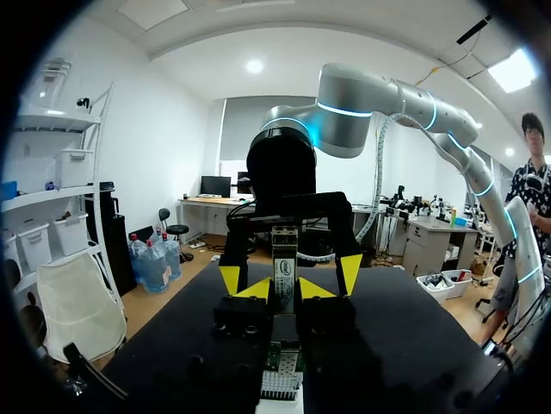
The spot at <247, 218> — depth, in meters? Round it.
0.20 m.

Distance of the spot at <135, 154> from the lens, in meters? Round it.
1.50 m.

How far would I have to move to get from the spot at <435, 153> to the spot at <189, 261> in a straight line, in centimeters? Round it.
435 cm.

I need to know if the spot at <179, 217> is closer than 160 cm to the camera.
No.

